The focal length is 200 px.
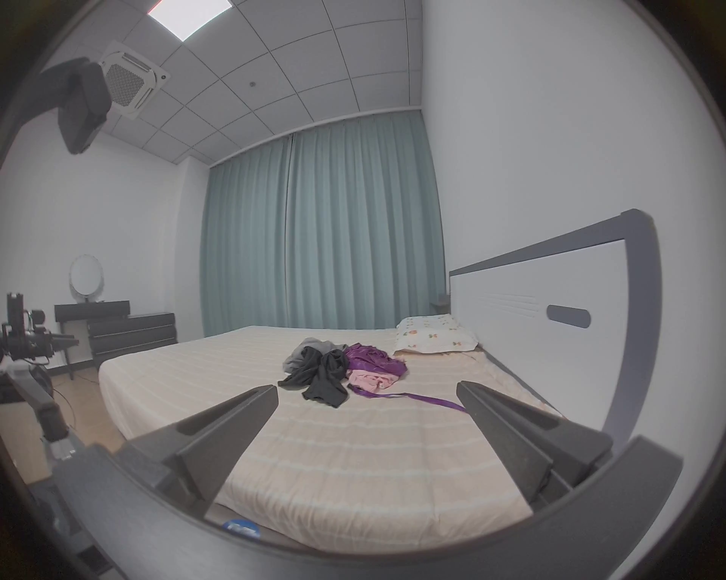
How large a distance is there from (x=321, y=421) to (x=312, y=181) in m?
2.326

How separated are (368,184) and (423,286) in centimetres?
121.9

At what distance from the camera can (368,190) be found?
1942mm

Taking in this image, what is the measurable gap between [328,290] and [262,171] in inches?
73.69

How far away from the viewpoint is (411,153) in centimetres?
184.1

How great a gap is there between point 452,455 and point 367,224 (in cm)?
193.5

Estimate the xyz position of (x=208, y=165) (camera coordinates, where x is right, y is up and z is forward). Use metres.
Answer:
(-2.554, 2.069, 2.367)

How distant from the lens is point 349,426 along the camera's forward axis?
0.440 metres

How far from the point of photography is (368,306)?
6.456ft

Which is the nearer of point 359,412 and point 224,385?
point 359,412

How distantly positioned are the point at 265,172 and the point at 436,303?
2.630 meters

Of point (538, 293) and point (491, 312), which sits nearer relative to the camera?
point (538, 293)

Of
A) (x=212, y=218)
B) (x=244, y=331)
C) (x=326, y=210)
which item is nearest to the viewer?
(x=244, y=331)

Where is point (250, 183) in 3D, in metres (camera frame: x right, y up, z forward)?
(-1.535, 1.457, 2.247)

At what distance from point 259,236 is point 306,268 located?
0.792m

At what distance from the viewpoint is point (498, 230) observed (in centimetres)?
69.3

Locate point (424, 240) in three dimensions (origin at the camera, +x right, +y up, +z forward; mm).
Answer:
(612, 491, 1861)

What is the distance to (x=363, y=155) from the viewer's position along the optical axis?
1944 millimetres

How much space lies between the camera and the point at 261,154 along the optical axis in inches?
87.24

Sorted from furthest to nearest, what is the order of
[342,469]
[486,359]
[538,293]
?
[486,359] > [538,293] > [342,469]

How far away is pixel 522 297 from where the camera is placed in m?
0.531

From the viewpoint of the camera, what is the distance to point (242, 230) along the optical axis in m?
2.269

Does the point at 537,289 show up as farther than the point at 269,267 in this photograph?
No
